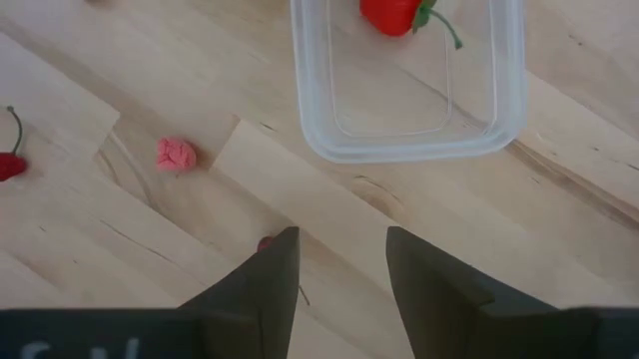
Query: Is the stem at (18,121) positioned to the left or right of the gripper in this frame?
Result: left
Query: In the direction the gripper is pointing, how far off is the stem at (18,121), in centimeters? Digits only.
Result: 14.9
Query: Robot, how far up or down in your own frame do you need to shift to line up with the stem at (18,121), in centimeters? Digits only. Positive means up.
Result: 1.3
